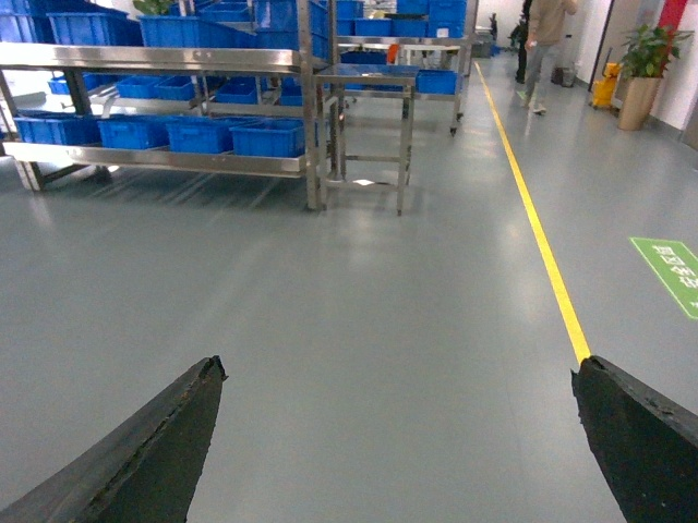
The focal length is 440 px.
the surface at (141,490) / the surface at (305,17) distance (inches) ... 95.4
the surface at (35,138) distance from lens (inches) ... 102.4
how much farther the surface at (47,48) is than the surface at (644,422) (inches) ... 88.8
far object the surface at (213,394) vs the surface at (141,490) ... surface at (213,394)
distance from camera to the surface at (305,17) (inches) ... 83.7
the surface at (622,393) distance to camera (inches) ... 3.3
